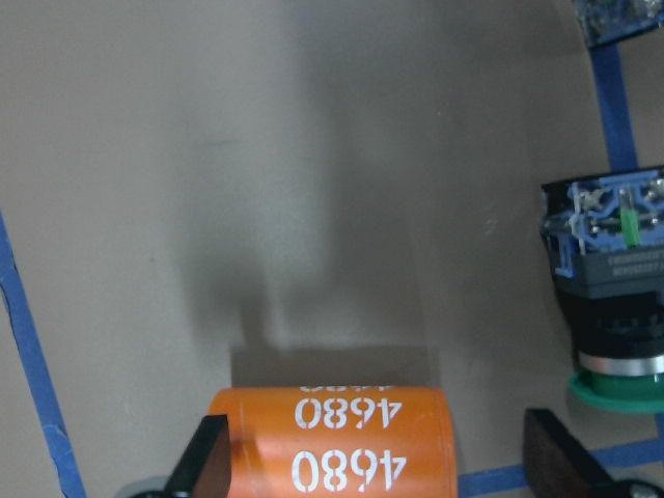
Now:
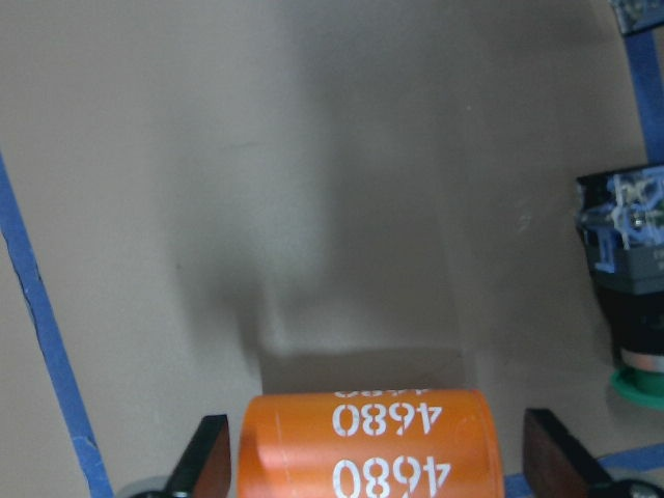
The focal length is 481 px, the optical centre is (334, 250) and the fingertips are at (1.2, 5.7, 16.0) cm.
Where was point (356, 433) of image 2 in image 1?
[317, 425]
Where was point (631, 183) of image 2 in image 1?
[589, 191]
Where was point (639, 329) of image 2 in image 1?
[595, 333]
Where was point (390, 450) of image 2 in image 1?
[349, 443]
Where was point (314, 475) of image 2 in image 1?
[274, 466]
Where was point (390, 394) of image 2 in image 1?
[354, 390]
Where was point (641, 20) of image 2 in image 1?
[604, 34]
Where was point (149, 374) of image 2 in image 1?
[121, 364]
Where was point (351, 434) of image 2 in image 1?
[311, 426]
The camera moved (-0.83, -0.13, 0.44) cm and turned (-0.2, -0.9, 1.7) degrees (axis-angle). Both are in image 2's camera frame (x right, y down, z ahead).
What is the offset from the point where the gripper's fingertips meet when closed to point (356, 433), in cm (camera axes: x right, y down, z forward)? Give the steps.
Same point in image 1: (317, 425)
Lens distortion: small
With the camera's turn undone = (317, 425) rotated by (0.2, 0.9, -1.7) degrees = (330, 423)
Parallax in x = 330 - 356 = -26 px
Pixels from centre = 330 - 334 = -4 px
Depth = (focal length * move right - pixels from centre * move ahead) / parallax = (481 * (-0.83) - (-4) * 0.44) / (-26) = (-399.23 - (-1.76)) / (-26) = -397.47 / (-26) = 15.3 cm
Right of the camera = (x - centre x) * depth / focal length = (356 - 334) * 15.3 / 481 = 0.7 cm
Down from the camera = (y - centre y) * depth / focal length = (433 - 250) * 15.3 / 481 = 5.8 cm
Offset = (right, down, depth) - fingertips = (0.7, 5.8, 15.3) - (1.2, 5.7, 16.0) = (-0.5, 0.1, -0.7) cm
Between the fingers? yes
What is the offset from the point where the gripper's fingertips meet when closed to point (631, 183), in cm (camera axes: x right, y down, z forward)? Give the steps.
Same point in image 1: (589, 191)
Lens distortion: small
With the camera's turn undone = (589, 191) rotated by (0.2, 0.9, -1.7) degrees = (597, 181)
Parallax in x = 597 - 631 = -34 px
Pixels from centre = 597 - 334 = 263 px
Depth = (focal length * move right - pixels from centre * move ahead) / parallax = (481 * (-0.83) - 263 * 0.44) / (-34) = (-399.23 - 115.72) / (-34) = -514.95 / (-34) = 15.1 cm
Right of the camera = (x - centre x) * depth / focal length = (631 - 334) * 15.1 / 481 = 9.3 cm
Down from the camera = (y - centre y) * depth / focal length = (183 - 250) * 15.1 / 481 = -2.1 cm
Offset = (right, down, depth) - fingertips = (9.3, -2.1, 15.1) - (1.2, 5.7, 16.0) = (8.1, -7.8, -0.9) cm
Between the fingers? no
